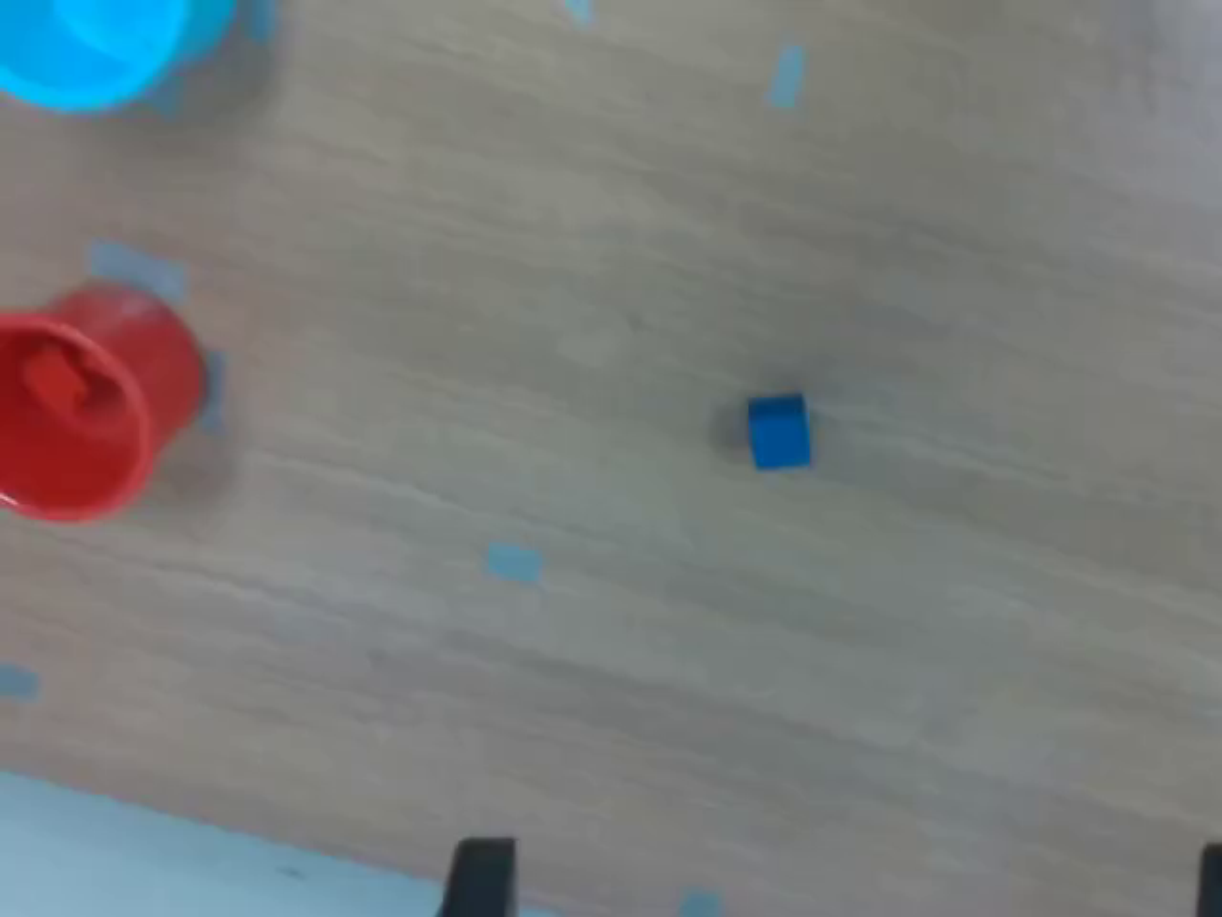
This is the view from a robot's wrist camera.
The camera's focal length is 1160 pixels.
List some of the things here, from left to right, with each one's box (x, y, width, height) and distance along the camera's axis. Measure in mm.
red cup: [0, 283, 206, 239], 548 mm
light blue cup: [0, 0, 237, 113], 466 mm
blue tape piece: [88, 241, 99, 63], 530 mm
blue tape piece: [197, 350, 30, 84], 557 mm
blue tape piece: [487, 543, 55, 42], 574 mm
blue cube: [748, 394, 65, 76], 505 mm
blue tape piece: [768, 46, 38, 63], 473 mm

